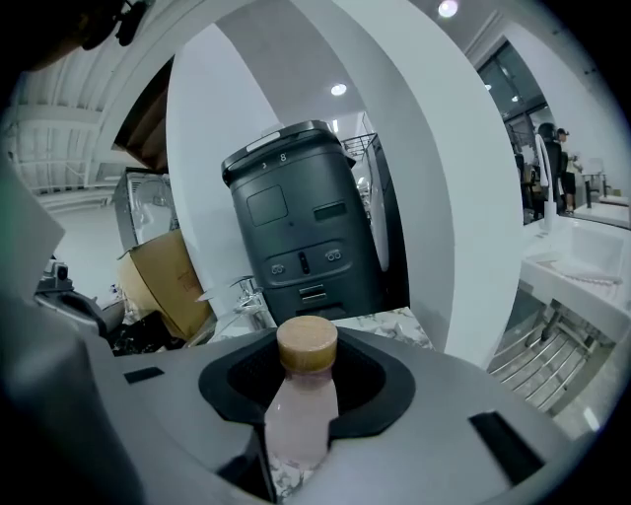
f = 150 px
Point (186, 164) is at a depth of 0.518 m.
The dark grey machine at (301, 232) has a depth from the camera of 0.548 m.
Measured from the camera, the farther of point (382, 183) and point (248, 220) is point (382, 183).
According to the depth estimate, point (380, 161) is 0.636 m from the camera.
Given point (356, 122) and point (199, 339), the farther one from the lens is point (356, 122).
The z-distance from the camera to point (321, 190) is 0.513 m.
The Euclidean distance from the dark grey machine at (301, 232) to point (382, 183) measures 0.511 m.
